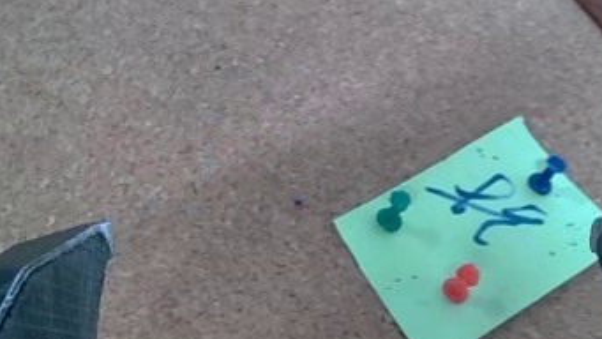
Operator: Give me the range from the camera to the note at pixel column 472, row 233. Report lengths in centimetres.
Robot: 21
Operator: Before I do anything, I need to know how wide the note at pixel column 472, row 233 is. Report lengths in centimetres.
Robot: 5
